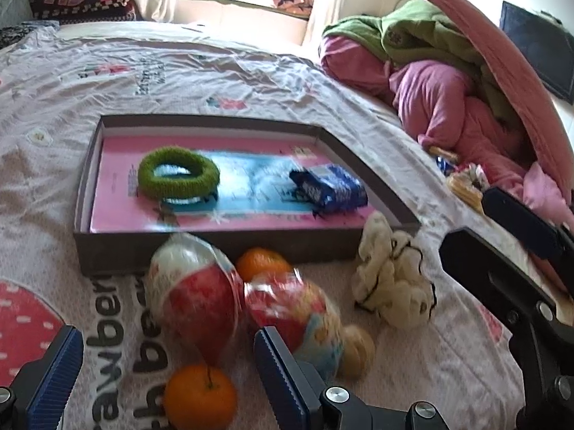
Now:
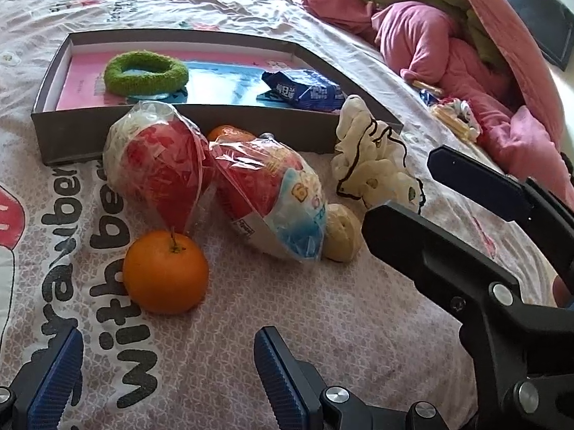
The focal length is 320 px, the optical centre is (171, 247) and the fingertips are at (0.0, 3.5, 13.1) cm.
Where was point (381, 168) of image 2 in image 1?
[397, 291]
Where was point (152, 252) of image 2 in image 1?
[191, 389]
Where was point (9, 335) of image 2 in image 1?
out of view
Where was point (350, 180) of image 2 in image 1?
[367, 302]
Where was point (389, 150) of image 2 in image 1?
[406, 259]
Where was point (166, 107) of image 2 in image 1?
[205, 246]
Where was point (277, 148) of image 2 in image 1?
[305, 294]
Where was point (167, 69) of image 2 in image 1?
[200, 172]
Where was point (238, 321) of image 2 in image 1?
out of view
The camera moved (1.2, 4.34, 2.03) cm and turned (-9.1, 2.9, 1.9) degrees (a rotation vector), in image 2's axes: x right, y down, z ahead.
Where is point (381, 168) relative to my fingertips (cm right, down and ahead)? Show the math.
Same point in image 1: (397, 291)
Lens distortion: too large to triangulate
Depth by eye ≈ 16.1 cm
Right of the camera ≈ 12.9 cm
Down from the camera ≈ -4.8 cm
Offset = (right, down, depth) − fingertips = (12.9, -4.8, 16.1) − (0.0, 3.5, 13.1) = (12.9, -8.3, 3.0) cm
Between the fingers? no
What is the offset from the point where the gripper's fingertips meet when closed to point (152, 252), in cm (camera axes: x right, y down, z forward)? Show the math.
Same point in image 1: (191, 389)
Lens distortion: too large to triangulate
Depth by eye ≈ 13.5 cm
Right of the camera = (x − centre x) × depth ÷ focal length = (152 − 171) × 13.5 ÷ 320 = -0.8 cm
Down from the camera = (y − centre y) × depth ÷ focal length = (252 − 247) × 13.5 ÷ 320 = 0.2 cm
Offset = (right, down, depth) − fingertips = (-0.8, 0.2, 13.5) − (0.0, 3.5, 13.1) = (-0.8, -3.3, 0.4) cm
Between the fingers? no
